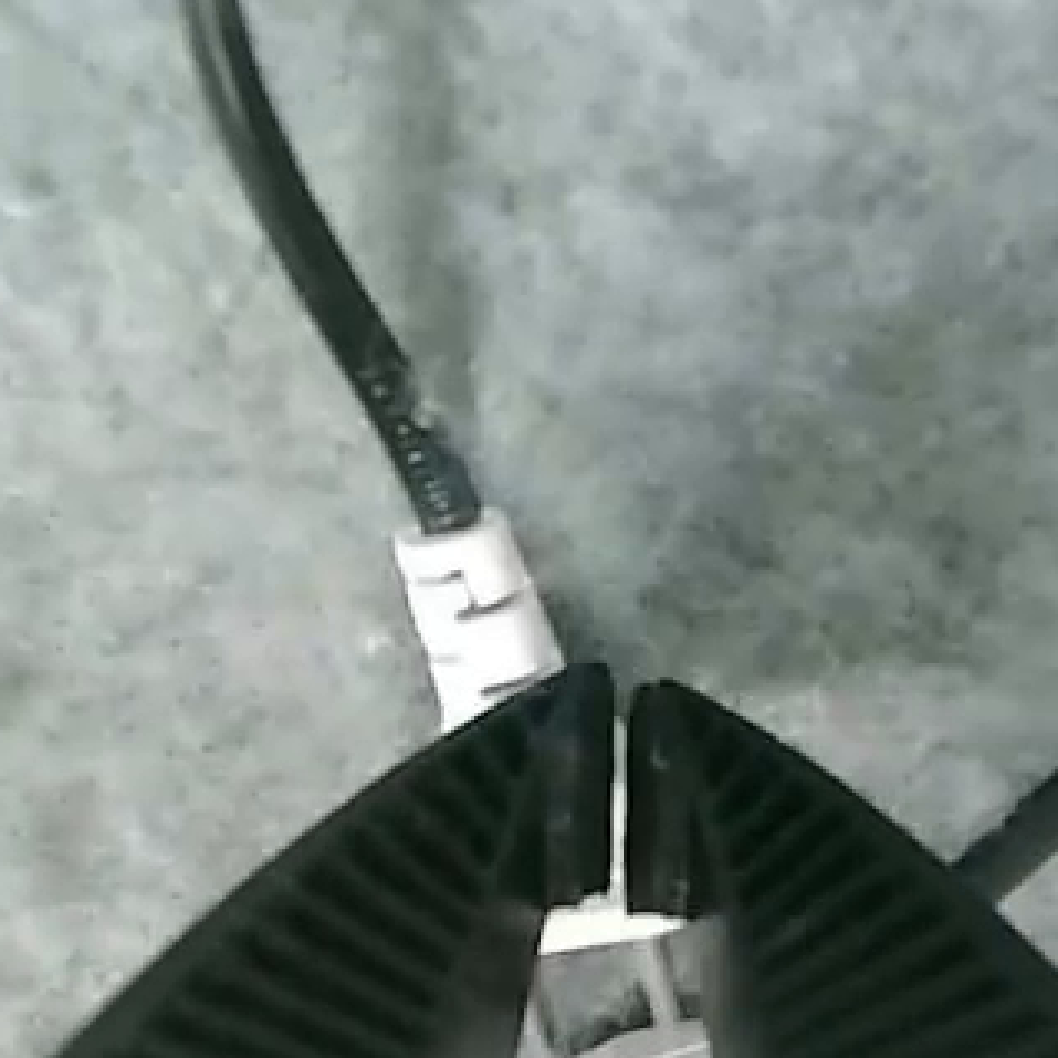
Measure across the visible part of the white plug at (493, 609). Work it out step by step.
True span ≈ 1.0 cm
Edge pixels: (420, 633), (534, 597)
Span in the image = √((534 - 420)² + (633 - 597)²) = 120 px
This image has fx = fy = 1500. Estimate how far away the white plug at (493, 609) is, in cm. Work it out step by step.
Distance from the camera = focal length · true span / span in the image = 1500 · 1.0 / 120 = 12.5 cm
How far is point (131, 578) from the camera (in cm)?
13.5
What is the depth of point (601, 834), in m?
0.12
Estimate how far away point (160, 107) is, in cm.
11.6
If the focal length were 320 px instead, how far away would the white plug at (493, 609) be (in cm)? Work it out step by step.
Distance from the camera = focal length · true span / span in the image = 320 · 1.0 / 120 = 2.7 cm
